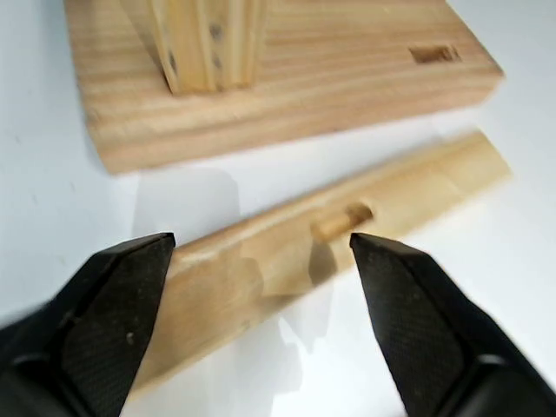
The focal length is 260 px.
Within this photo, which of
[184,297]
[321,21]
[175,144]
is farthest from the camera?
[321,21]

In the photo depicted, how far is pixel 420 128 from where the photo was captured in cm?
18.2

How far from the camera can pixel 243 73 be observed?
127 mm

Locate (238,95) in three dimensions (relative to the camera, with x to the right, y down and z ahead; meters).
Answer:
(-0.017, -0.064, 0.132)

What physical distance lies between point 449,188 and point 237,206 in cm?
11.4

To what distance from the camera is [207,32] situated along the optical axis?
10.7cm

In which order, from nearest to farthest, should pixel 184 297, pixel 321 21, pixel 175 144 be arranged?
pixel 184 297, pixel 175 144, pixel 321 21

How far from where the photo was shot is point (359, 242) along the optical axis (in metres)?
0.09

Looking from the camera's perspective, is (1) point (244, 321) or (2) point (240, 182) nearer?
(1) point (244, 321)

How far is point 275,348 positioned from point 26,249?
0.11m

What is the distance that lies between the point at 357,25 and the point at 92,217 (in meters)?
0.19

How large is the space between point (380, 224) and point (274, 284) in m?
0.06

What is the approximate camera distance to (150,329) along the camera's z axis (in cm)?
8.3

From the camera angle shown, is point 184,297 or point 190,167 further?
point 190,167

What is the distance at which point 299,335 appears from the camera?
0.382 feet

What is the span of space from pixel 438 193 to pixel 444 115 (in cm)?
8.8

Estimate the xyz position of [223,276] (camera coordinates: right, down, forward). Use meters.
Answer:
(-0.019, 0.021, 0.104)

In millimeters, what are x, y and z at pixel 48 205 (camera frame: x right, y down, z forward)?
(-101, -8, 119)

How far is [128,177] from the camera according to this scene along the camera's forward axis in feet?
0.43

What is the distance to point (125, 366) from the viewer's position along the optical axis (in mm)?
70

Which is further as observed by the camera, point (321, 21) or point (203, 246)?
point (321, 21)

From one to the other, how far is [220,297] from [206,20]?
0.11 meters

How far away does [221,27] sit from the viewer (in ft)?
0.35
